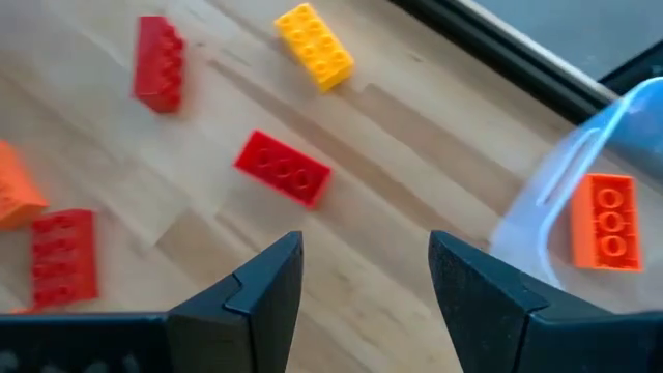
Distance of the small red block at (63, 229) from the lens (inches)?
I'd say 9.2 inches.
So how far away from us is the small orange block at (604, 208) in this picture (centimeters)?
About 22.9 centimeters.
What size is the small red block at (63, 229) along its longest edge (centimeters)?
around 6.3 centimeters
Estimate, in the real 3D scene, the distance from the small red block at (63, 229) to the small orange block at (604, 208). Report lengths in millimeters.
About 378 millimeters.
